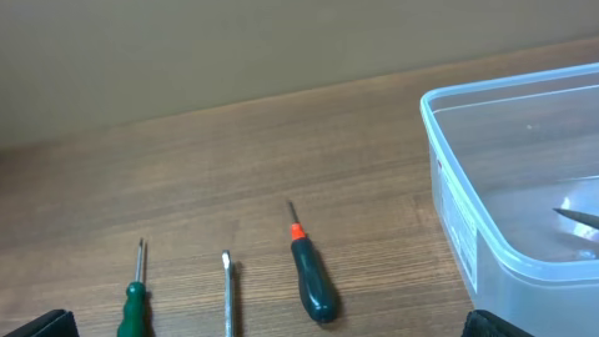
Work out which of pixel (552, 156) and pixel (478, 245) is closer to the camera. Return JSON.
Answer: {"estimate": "pixel (478, 245)"}
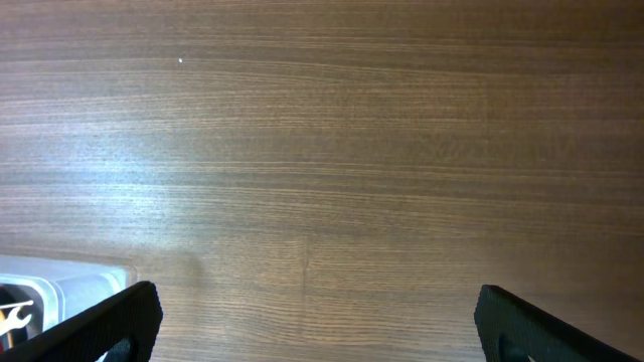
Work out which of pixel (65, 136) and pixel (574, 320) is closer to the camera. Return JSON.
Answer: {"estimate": "pixel (574, 320)"}
